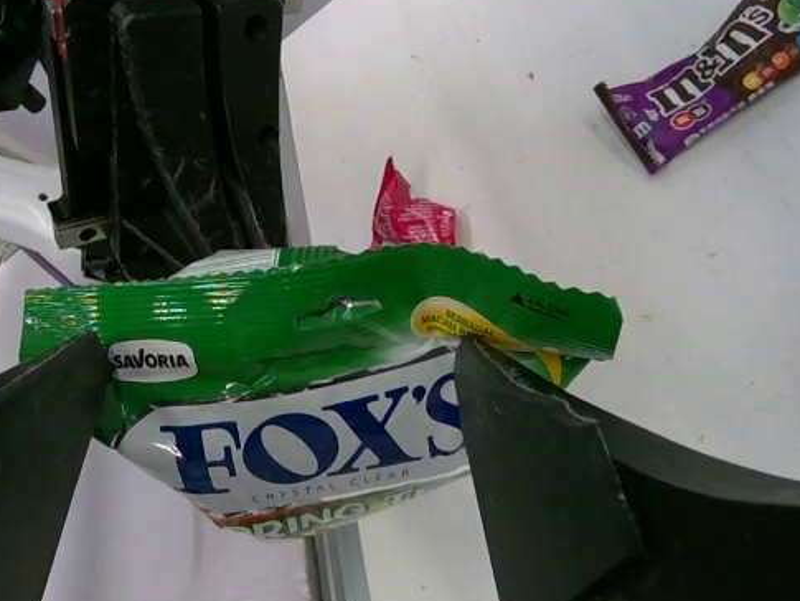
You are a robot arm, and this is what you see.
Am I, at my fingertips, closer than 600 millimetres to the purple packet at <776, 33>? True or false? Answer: true
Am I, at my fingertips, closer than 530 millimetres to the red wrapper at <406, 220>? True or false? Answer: true
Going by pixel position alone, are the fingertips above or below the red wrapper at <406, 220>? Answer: below
